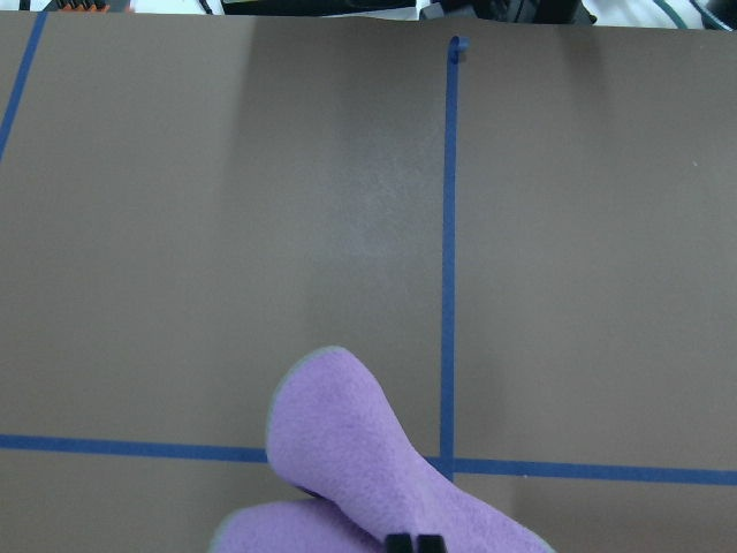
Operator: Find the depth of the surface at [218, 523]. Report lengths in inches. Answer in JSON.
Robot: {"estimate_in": 14.6}
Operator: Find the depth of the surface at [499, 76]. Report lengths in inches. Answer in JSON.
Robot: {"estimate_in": 19.0}
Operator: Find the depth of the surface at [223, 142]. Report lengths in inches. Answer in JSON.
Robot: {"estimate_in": 18.3}
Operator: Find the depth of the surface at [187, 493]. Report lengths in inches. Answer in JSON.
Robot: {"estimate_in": 14.9}
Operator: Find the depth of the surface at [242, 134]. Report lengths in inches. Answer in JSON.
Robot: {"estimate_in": 18.4}
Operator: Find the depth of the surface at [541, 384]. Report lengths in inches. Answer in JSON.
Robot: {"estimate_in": 15.7}
